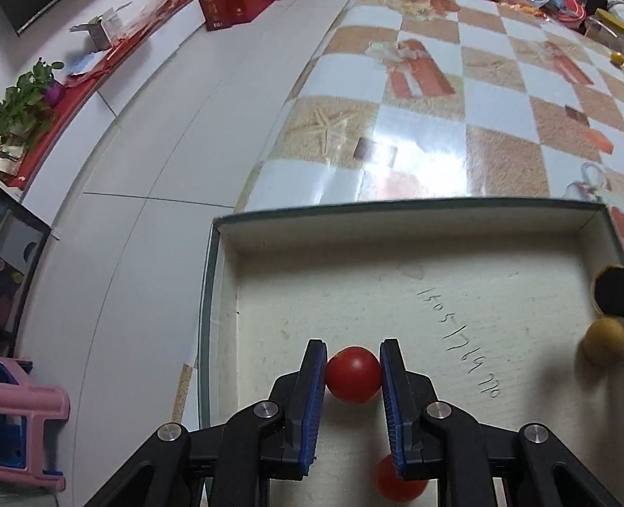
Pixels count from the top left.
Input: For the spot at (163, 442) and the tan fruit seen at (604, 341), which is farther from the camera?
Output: The tan fruit seen at (604, 341) is further away.
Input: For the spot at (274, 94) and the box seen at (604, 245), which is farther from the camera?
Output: The spot at (274, 94) is further away.
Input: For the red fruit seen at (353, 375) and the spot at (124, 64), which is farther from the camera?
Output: The spot at (124, 64) is further away.
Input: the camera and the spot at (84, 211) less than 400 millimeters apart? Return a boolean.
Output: false
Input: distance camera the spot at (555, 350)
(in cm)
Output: Depth: 12.3 centimeters.
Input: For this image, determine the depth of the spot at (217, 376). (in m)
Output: Looks like 0.125 meters.
